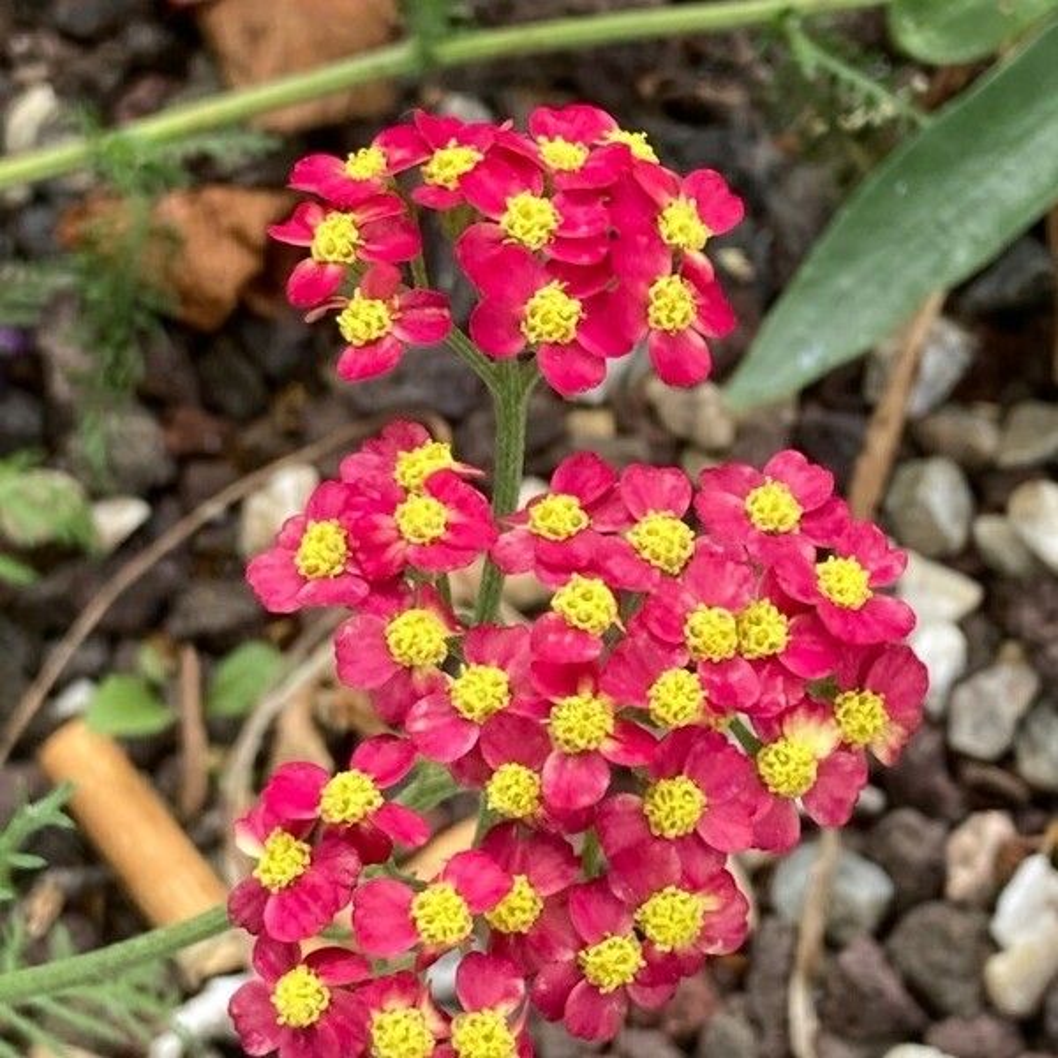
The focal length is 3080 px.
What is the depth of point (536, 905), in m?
0.14
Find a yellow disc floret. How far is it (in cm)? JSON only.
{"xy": [672, 917], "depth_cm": 14.3}
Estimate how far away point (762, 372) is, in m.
0.18
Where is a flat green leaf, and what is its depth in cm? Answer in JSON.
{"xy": [127, 707], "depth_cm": 21.4}
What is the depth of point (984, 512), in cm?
22.0
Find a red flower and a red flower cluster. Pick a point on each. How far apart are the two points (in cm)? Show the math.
Red flower: at (344, 244), depth ≈ 15.1 cm
Red flower cluster: at (519, 245), depth ≈ 14.9 cm
Difference in the image plane ≈ 0.9 cm
Depth difference = 15.1 − 14.9 = 0.2 cm
Distance = √(difference in the image plane² + depth difference²) = √(0.9² + 0.2²) = 0.9 cm
